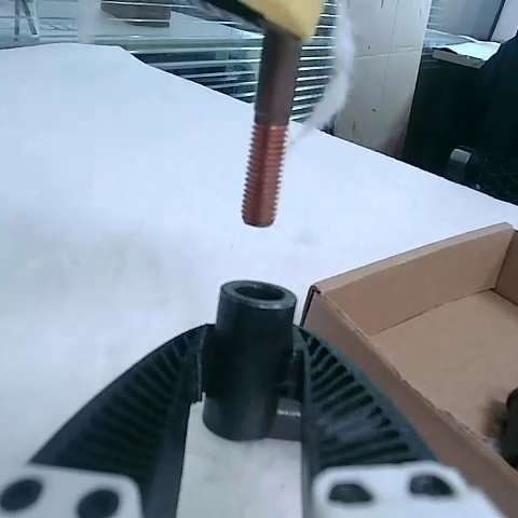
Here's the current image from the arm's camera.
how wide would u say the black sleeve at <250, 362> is 1.9 cm wide.
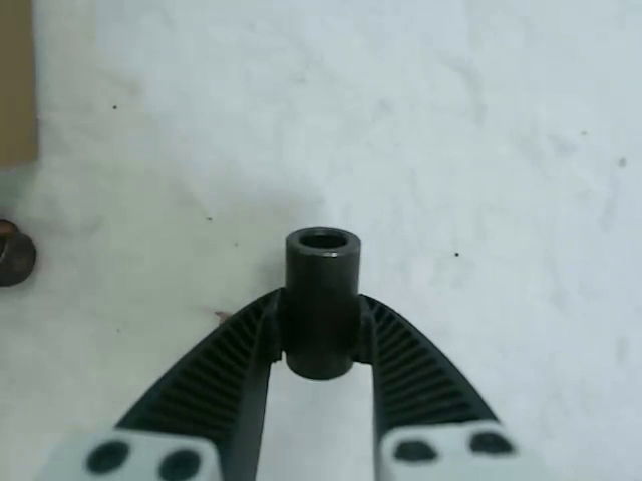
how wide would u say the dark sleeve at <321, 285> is 2.2 cm wide.
